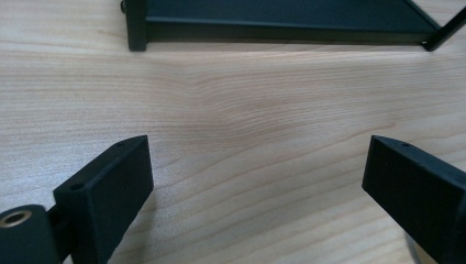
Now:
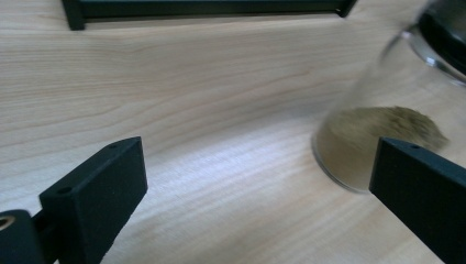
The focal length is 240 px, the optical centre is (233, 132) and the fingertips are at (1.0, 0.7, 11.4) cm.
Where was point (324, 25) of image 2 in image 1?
[409, 61]
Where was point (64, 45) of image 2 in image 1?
[121, 70]
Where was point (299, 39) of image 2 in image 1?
[378, 77]
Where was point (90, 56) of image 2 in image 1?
[149, 87]
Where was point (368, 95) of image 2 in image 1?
out of view
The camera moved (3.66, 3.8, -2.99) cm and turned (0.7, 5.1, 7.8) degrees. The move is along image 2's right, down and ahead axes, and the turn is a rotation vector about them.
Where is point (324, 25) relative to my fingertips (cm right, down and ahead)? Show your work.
In image 1: (409, 61)
Lens distortion: small
Corrected for the turn = (409, 61) rotated by (-0.7, -5.1, -7.8) degrees = (367, 48)
Shift in x = 367 − 324 = 43 px
Pixels from centre = 367 − 233 = 134 px
Depth = (focal length × move right − pixels from centre × move ahead) / shift = (240 × 3.66 − 134 × (-2.99)) / 43 = (878.4 − (-400.66)) / 43 = 1279.06 / 43 = 29.7 cm
Right of the camera ≈ 11.5 cm
Down from the camera ≈ -13.4 cm
From the fingertips = (right, down, depth) − fingertips = (11.5, -13.4, 29.7) − (1.0, 0.7, 11.4) = (10.5, -14.1, 18.3) cm
Would closing now pinch that exact spot? no
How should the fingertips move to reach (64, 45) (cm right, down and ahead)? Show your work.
In image 1: (121, 70)
Lens distortion: small
Corrected for the turn = (121, 70) rotated by (-0.7, -5.1, -7.8) degrees = (86, 88)
Shift in y = 88 − 45 = 43 px
Pixels from centre = 88 − 132 = -44 px
Depth = (focal length × move down − pixels from centre × move ahead) / shift = (240 × 3.8 − (-44) × (-2.99)) / 43 = (912 − 131.56) / 43 = 780.44 / 43 = 18.1 cm
Right of the camera ≈ -12.9 cm
Down from the camera ≈ -6.6 cm
From the fingertips = (right, down, depth) − fingertips = (-12.9, -6.6, 18.1) − (1.0, 0.7, 11.4) = (-13.9, -7.3, 6.7) cm
Would closing now pinch that exact spot? no
